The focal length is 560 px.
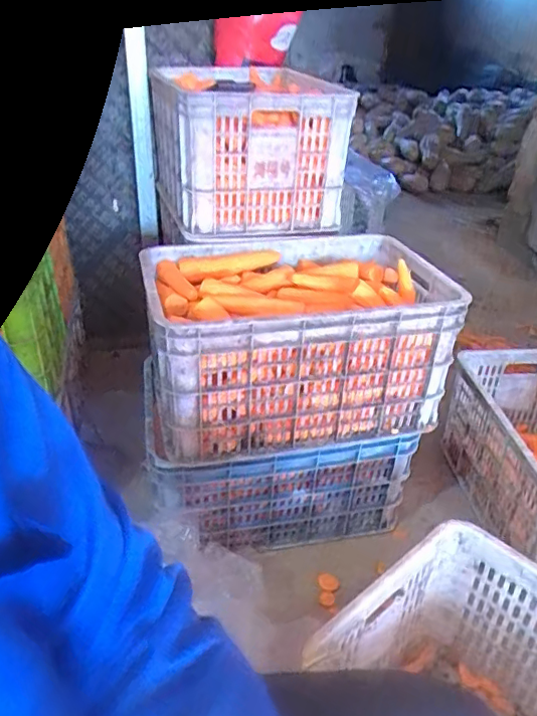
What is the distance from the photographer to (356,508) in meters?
1.167

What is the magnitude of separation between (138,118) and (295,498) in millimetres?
1148

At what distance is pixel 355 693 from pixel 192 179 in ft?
3.224

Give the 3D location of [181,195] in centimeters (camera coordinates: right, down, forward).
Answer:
(-18.7, -34.9, 121.0)

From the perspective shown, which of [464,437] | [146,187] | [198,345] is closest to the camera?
[198,345]

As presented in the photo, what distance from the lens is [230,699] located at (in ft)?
1.143

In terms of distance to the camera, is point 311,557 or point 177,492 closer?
point 177,492

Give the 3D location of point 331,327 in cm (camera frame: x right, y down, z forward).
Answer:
(10.1, -4.9, 90.5)

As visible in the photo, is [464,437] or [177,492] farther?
[464,437]

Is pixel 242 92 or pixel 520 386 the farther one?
pixel 520 386

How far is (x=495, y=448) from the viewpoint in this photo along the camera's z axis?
1.186m

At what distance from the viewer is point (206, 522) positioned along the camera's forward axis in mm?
1079

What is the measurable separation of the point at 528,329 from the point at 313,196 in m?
1.183

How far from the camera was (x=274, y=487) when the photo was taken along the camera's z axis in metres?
1.077

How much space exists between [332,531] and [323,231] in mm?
652

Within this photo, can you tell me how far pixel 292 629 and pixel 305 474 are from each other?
273mm

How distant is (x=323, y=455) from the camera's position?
1.052 meters

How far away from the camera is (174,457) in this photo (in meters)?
0.971

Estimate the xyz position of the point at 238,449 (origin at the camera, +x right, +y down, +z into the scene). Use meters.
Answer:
(-0.052, 0.160, 0.988)

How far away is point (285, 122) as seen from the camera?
45.81 inches

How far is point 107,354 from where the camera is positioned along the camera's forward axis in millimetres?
1755

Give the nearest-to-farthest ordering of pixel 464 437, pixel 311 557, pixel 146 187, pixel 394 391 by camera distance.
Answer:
pixel 394 391, pixel 311 557, pixel 464 437, pixel 146 187

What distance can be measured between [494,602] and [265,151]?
0.939 meters
